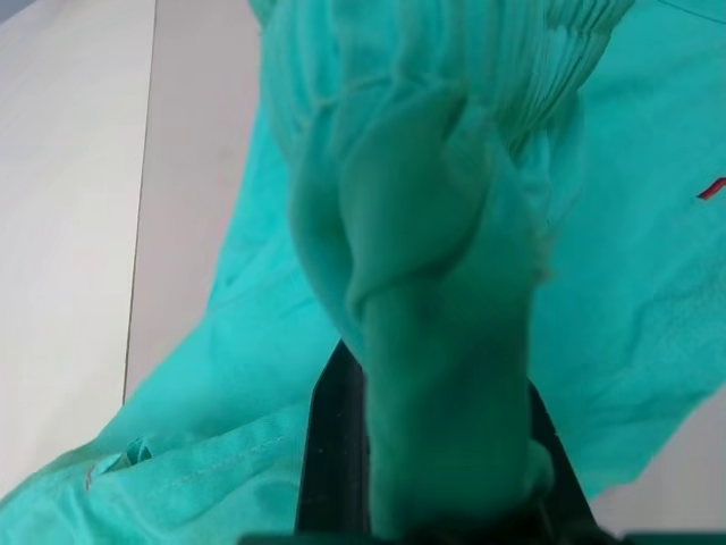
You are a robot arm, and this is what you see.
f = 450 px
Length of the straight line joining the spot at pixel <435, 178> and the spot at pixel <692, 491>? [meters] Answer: approximately 0.141 m
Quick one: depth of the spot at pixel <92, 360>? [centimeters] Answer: approximately 26.6 cm
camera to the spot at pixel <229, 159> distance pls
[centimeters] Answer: approximately 29.1 cm
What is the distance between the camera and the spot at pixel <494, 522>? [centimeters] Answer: approximately 6.0 cm
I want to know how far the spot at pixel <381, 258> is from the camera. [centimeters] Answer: approximately 6.8 cm
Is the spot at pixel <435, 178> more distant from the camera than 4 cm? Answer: yep
